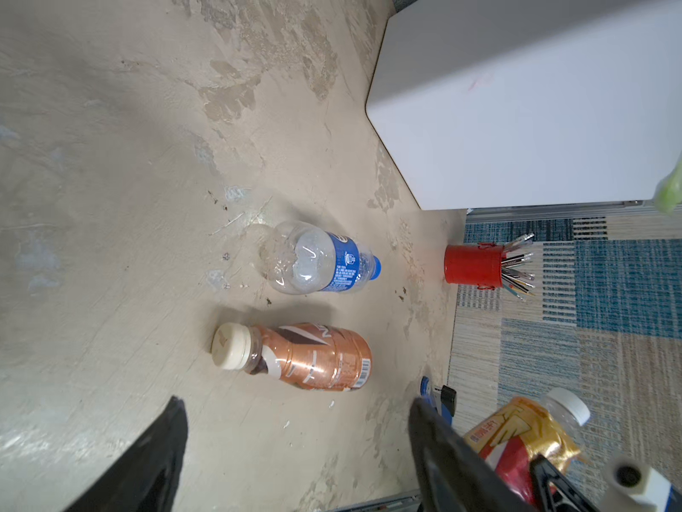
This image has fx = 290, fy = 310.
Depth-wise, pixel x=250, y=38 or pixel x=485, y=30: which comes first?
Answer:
Pixel x=250, y=38, by the look of it.
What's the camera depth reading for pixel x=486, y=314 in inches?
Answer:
That's 34.1 inches.
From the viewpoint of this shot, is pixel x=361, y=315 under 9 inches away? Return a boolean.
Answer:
False
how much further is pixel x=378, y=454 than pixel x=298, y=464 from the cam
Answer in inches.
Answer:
Roughly 6.2 inches.
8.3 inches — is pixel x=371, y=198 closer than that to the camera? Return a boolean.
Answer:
False
